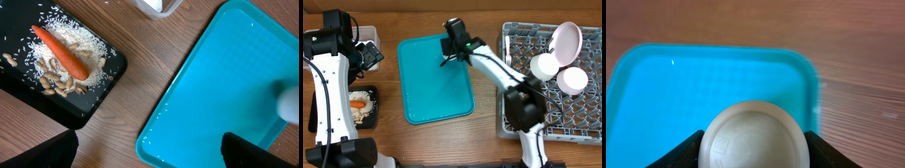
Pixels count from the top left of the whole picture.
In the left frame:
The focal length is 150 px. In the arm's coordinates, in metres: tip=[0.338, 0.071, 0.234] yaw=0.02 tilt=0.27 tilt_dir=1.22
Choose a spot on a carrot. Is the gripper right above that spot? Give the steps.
Carrot: at (61, 51)
Where the gripper would land: (138, 78)
Gap right in the picture ≈ -0.143 m
Gap up in the picture ≈ 0.056 m
Picture right, in the arm's axes = (cos(yaw), sin(yaw)) = (cos(0.02), sin(0.02)) = (1.000, 0.020)
Picture up, in the arm's axes = (-sin(yaw), cos(yaw)) = (-0.020, 1.000)
Move = gap right × picture right + gap up × picture up = -0.143 × (1.000, 0.020) + 0.056 × (-0.020, 1.000) = (-0.144, 0.053) m
New position = tip + move = (0.338, 0.071) + (-0.144, 0.053) = (0.194, 0.124) m
Length of the move = √((-0.144)² + 0.053²) = 0.153 m
Lined up (within 0.02 m)? 0.153 ≥ 0.02, so no
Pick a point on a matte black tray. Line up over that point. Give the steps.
Matte black tray: at (70, 107)
Where the gripper would land: (138, 78)
Gap right in the picture ≈ -0.149 m
Gap up in the picture ≈ -0.063 m
Picture right, in the arm's axes = (cos(yaw), sin(yaw)) = (cos(0.02), sin(0.02)) = (1.000, 0.020)
Picture up, in the arm's axes = (-sin(yaw), cos(yaw)) = (-0.020, 1.000)
Move = gap right × picture right + gap up × picture up = -0.149 × (1.000, 0.020) + (-0.063) × (-0.020, 1.000) = (-0.148, -0.066) m
New position = tip + move = (0.338, 0.071) + (-0.148, -0.066) = (0.190, 0.005) m
Length of the move = √((-0.148)² + (-0.066)²) = 0.162 m
Lined up to begin with (within 0.02 m)? 0.162 ≥ 0.02, so no
